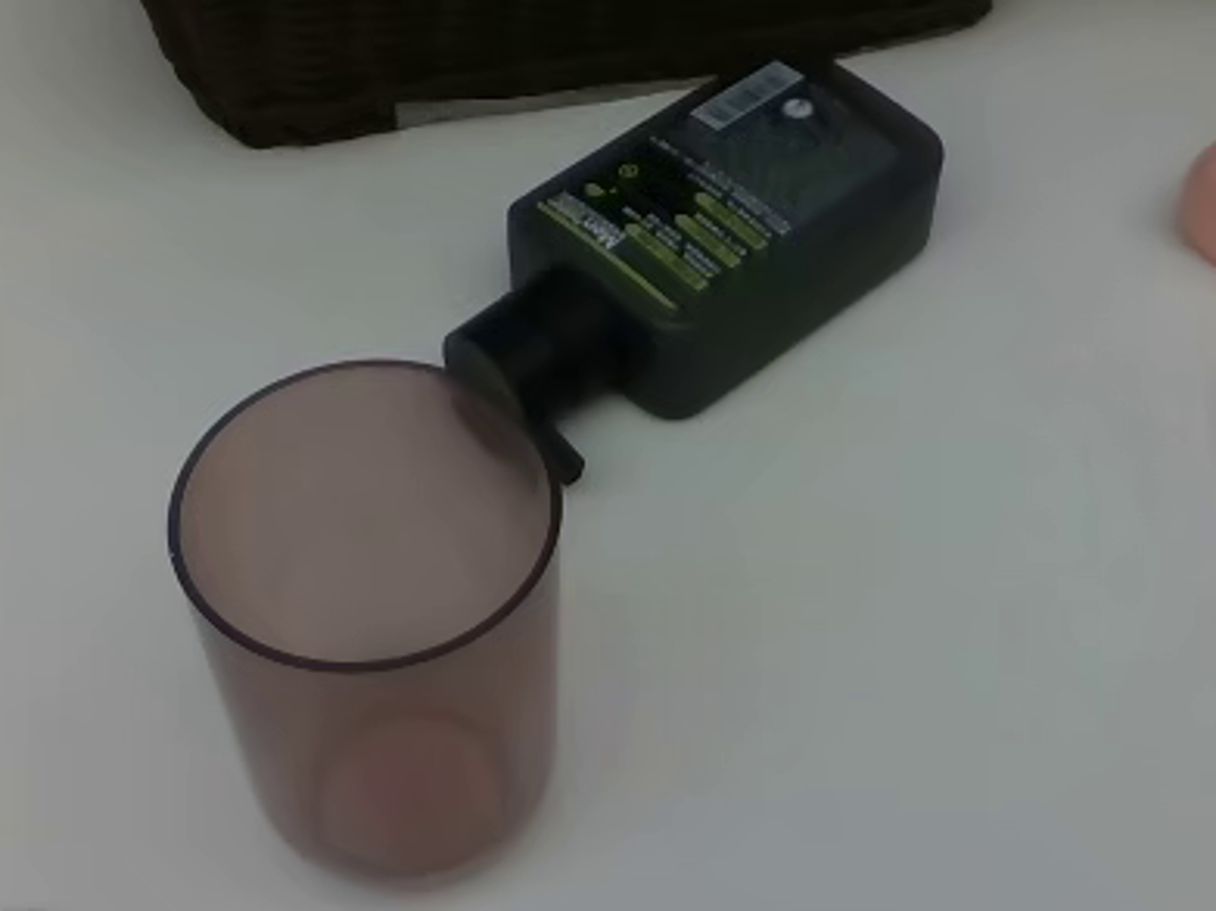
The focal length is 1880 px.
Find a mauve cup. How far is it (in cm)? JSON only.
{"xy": [368, 511], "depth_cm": 37.6}
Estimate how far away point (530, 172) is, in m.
0.53
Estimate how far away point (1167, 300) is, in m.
0.50
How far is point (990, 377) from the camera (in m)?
0.48
